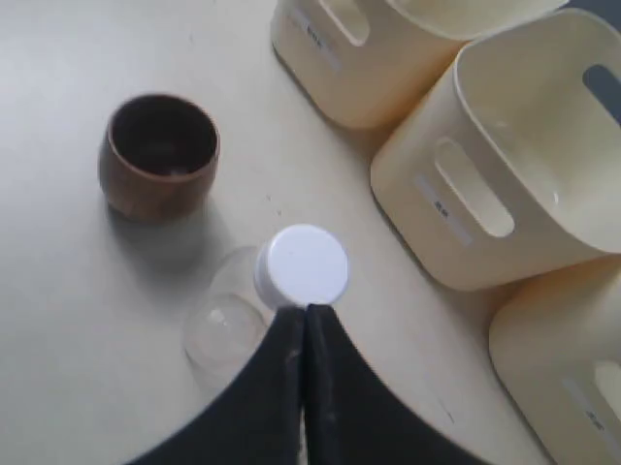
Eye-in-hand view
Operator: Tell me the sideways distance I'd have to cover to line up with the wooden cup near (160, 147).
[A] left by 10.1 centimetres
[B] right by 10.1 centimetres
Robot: [A]
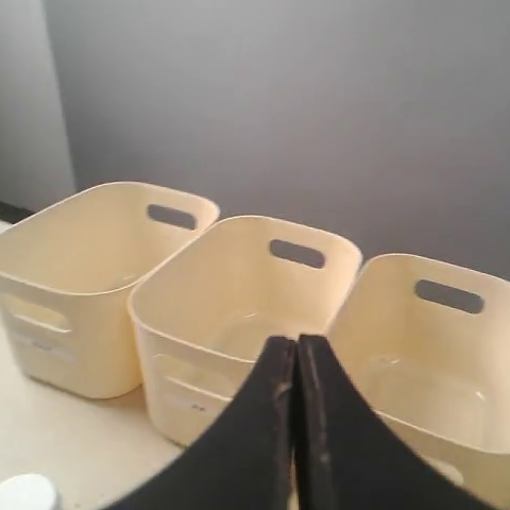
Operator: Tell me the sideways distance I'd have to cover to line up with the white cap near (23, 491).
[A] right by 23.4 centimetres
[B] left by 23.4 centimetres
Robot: [B]
